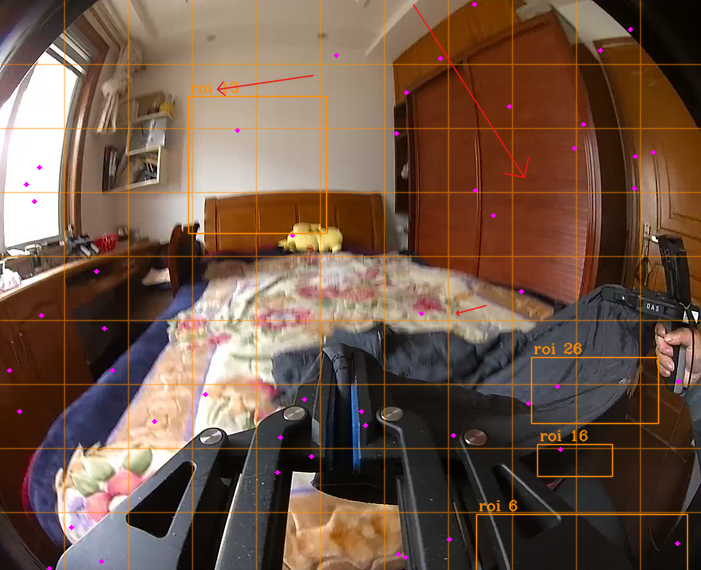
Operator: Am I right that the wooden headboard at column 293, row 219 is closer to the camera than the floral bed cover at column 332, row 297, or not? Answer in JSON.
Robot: {"answer": false}
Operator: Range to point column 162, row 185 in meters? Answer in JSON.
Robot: {"answer_m": 1.63}
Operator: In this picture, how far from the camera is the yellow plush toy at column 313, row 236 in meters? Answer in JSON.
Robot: {"answer_m": 1.83}
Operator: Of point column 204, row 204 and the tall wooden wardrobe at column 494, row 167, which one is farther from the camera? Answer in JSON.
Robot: {"answer": "point column 204, row 204"}
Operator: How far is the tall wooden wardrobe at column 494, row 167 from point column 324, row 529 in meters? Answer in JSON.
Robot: {"answer_m": 1.49}
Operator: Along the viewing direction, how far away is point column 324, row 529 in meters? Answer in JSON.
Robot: {"answer_m": 0.22}
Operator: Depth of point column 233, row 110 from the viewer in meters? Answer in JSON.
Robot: {"answer_m": 1.63}
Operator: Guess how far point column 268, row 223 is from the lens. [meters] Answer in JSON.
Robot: {"answer_m": 1.90}
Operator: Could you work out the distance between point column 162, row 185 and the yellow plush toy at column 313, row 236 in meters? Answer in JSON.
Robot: {"answer_m": 1.30}
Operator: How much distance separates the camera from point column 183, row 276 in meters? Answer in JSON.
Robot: {"answer_m": 1.25}
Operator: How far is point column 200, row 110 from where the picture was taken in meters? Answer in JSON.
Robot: {"answer_m": 1.54}
